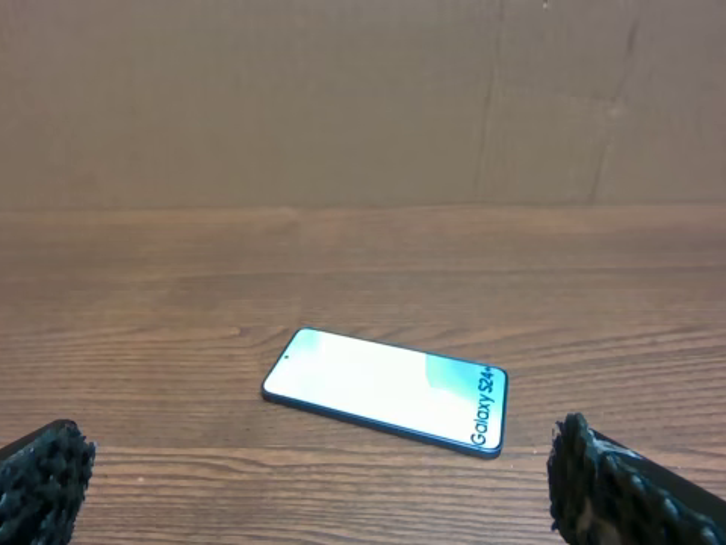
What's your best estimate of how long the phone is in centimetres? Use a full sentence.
Lengthwise, the phone comes in at around 15.5 centimeters.

